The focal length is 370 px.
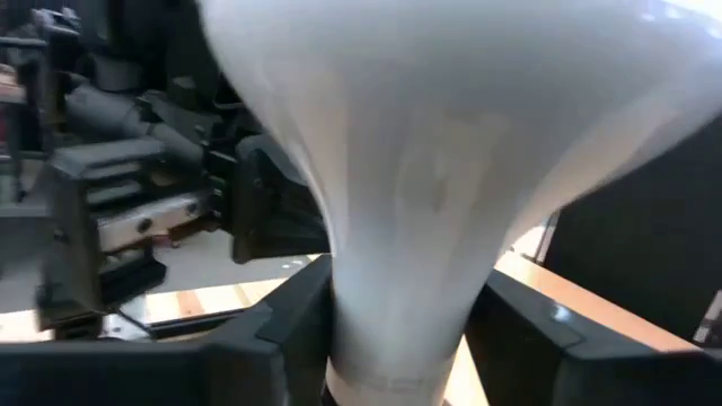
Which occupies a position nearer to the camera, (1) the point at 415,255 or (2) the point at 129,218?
(1) the point at 415,255

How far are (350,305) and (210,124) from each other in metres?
0.121

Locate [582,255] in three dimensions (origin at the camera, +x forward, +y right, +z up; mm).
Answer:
(1112, 676, -155)

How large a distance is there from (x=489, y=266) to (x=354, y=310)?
0.101ft

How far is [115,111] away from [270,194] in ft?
0.274

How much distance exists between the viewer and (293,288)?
3.09 inches

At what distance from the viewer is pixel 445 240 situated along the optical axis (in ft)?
0.223

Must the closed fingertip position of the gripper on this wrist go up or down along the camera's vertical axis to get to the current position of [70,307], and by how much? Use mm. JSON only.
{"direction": "down", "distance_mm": 108}

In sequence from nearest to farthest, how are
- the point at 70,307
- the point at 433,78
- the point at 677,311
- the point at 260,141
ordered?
the point at 433,78
the point at 260,141
the point at 70,307
the point at 677,311

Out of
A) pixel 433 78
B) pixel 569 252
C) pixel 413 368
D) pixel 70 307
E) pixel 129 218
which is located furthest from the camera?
pixel 569 252

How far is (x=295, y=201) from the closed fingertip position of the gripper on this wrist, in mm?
81

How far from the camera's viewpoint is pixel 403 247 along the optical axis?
6.9 centimetres

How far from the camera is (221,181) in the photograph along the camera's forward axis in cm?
17.3

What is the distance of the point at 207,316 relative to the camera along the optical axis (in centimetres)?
60.8

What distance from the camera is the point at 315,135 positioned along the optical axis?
0.202 ft

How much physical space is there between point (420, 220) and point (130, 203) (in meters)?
0.133

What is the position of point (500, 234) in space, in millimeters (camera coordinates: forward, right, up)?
(69, 26, -6)

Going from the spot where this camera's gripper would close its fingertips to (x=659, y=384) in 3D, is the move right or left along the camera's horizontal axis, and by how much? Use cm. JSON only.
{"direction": "right", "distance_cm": 2.4}

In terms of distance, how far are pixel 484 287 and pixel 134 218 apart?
0.131m

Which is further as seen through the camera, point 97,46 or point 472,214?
point 97,46

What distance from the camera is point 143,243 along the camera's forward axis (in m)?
0.148

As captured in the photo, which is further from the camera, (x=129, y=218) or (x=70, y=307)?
(x=70, y=307)

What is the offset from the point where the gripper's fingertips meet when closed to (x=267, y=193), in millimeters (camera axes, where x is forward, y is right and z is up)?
(62, -55, 24)

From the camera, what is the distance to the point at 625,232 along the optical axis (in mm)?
1023

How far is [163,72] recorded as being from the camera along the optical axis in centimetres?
18.1

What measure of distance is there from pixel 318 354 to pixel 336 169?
43 mm

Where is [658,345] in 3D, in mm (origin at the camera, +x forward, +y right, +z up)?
(824, 676, -323)
